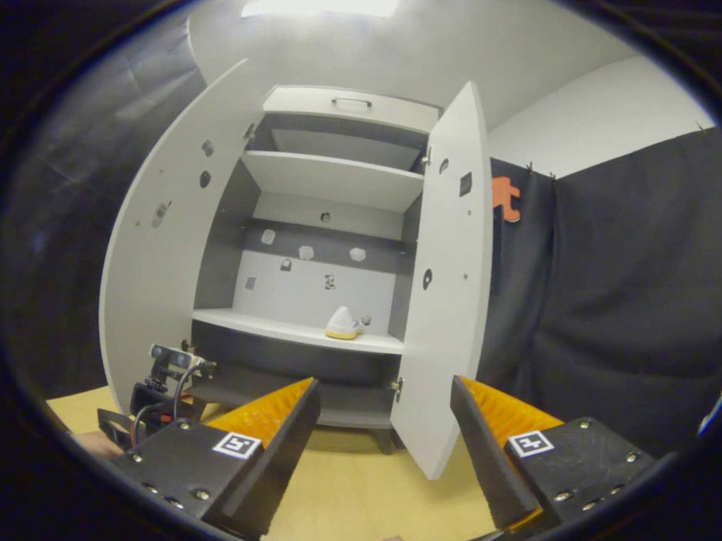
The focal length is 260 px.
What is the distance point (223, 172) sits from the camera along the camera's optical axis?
18.41 inches

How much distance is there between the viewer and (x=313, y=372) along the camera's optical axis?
2.312ft

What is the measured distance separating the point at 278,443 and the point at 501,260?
44.51 inches

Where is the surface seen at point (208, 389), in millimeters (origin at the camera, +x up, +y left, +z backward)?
(-289, 346, -428)

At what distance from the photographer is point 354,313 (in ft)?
2.526

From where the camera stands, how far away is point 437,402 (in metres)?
0.285

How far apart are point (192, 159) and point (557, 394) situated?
4.735 ft

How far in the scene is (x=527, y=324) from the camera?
0.960 meters

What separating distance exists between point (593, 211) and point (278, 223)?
1324mm

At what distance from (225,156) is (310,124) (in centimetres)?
29.8

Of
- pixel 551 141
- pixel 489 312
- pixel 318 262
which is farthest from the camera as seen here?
pixel 551 141

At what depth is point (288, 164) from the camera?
0.595m

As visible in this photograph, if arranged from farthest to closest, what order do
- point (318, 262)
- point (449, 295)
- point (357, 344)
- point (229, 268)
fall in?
1. point (318, 262)
2. point (229, 268)
3. point (357, 344)
4. point (449, 295)

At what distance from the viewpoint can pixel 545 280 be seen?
988 mm

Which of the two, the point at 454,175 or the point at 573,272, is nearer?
the point at 454,175

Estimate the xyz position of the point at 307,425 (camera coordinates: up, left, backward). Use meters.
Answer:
(-0.095, 0.031, -0.112)

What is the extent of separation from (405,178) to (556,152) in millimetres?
1325

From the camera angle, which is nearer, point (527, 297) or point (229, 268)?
point (229, 268)

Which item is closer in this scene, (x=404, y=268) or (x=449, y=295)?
(x=449, y=295)

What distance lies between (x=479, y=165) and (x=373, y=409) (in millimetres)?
570

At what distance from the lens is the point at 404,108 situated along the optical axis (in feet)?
1.971

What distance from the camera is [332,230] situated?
31.54 inches

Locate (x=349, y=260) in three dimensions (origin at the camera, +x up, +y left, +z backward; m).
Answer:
(0.037, 0.035, -0.794)
